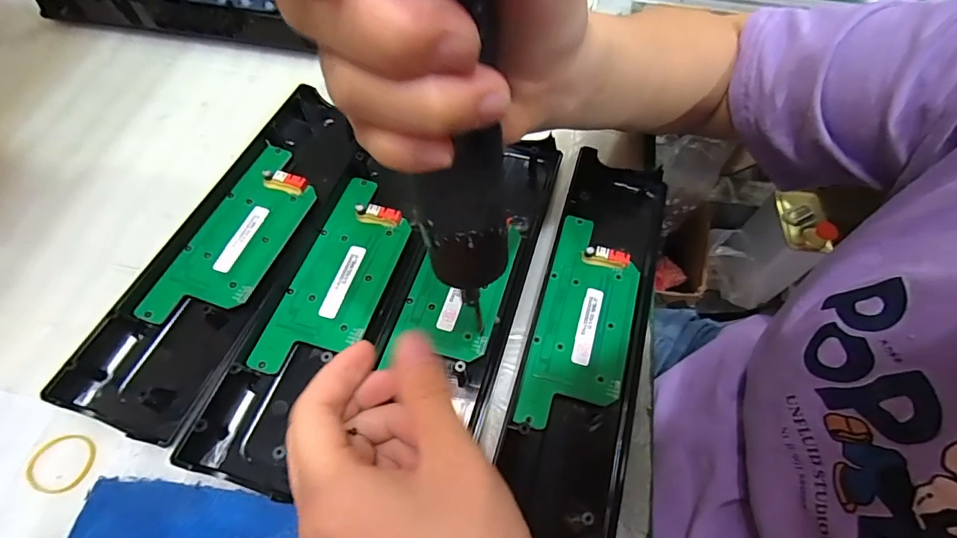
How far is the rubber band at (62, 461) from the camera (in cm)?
23.1
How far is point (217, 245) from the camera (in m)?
0.274
